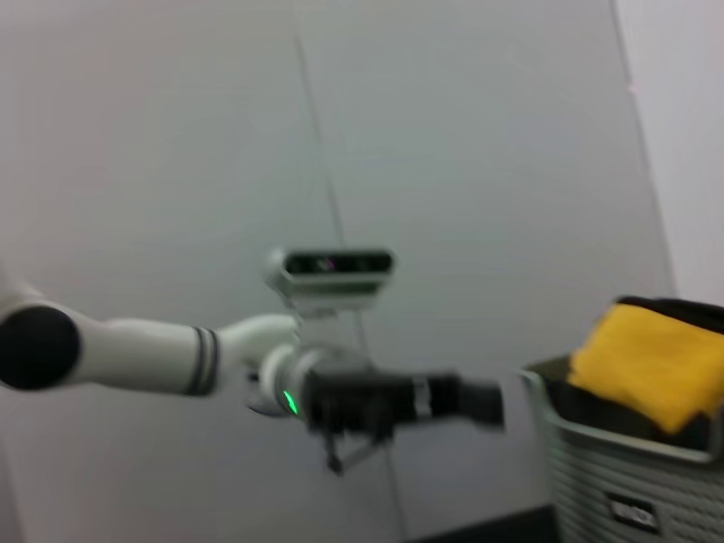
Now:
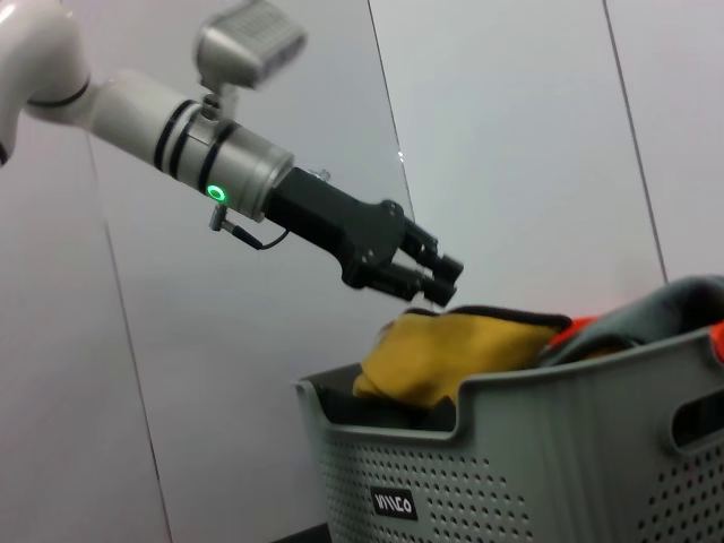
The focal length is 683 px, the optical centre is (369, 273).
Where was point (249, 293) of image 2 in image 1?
[469, 270]
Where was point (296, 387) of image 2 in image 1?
[522, 378]
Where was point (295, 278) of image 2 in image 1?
[517, 254]
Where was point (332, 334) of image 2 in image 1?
[556, 311]
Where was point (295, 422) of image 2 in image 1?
[518, 400]
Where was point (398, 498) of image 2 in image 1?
[639, 509]
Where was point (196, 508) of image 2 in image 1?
[422, 477]
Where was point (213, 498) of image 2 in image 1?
[438, 468]
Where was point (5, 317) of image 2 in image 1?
[253, 294]
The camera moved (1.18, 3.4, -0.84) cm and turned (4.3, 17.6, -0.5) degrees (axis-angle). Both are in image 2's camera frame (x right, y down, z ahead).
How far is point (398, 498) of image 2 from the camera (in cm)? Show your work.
Match in image 1: (639, 509)
Lens distortion: small
With the camera's turn undone = (639, 509) rotated by (-4.3, -17.6, 0.5) degrees = (418, 551)
Disparity in y = 551 - 498 = 53 px
Pixels from centre = 551 - 273 = 278 px
Depth = (focal length * move down - pixels from centre * move ahead) / disparity = (683 * 3.4 - 278 * (-0.84)) / 53 = (2322.2 - (-233.52)) / 53 = 2555.72 / 53 = 48.2 cm
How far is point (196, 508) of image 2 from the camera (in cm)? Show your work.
Match in image 1: (422, 477)
Lens distortion: small
With the camera's turn undone = (422, 477) rotated by (-4.3, -17.6, 0.5) degrees = (206, 540)
Disparity in y = 540 - 508 = 32 px
Pixels from centre = 540 - 273 = 267 px
Depth = (focal length * move down - pixels from centre * move ahead) / disparity = (683 * 3.4 - 267 * (-0.84)) / 32 = (2322.2 - (-224.28)) / 32 = 2546.48 / 32 = 79.6 cm
